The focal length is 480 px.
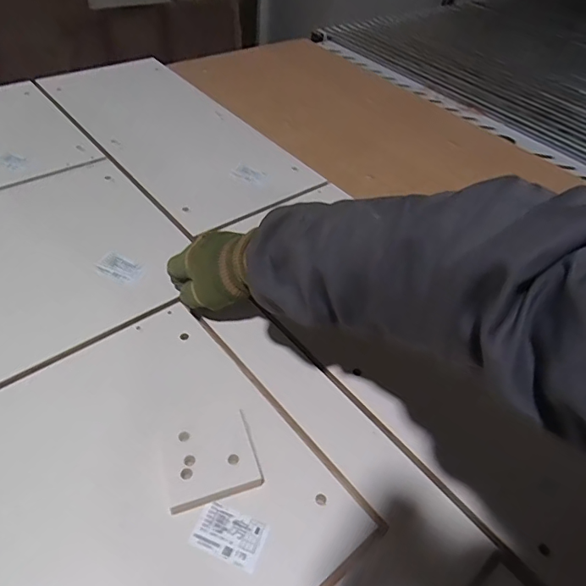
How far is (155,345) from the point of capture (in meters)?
0.531

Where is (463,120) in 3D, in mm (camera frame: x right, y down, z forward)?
(393, -396, 1093)

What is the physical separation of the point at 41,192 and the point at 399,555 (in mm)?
714

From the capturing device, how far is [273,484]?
433mm

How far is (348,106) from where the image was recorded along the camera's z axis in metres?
1.028

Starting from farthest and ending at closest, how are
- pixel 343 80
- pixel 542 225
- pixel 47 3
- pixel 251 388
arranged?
1. pixel 47 3
2. pixel 343 80
3. pixel 251 388
4. pixel 542 225

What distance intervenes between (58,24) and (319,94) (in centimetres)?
190.2

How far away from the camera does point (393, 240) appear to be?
31.4cm

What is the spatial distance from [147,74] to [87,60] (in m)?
1.761

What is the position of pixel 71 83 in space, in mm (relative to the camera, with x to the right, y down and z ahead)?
(-450, -426, 966)

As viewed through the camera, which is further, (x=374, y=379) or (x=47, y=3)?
(x=47, y=3)

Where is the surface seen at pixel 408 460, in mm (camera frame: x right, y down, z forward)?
(114, 165, 469)

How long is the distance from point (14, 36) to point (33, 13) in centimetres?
15.8

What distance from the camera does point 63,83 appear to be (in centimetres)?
95.9

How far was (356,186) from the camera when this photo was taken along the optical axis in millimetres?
903

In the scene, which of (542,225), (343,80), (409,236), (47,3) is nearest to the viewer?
(542,225)

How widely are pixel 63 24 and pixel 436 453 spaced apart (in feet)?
8.722

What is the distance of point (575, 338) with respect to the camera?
20.8cm

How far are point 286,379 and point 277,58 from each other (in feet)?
2.969

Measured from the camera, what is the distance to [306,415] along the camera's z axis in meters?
0.490

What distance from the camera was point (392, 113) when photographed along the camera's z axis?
103.2 centimetres

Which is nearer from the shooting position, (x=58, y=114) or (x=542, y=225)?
(x=542, y=225)

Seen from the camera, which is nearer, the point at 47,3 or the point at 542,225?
the point at 542,225
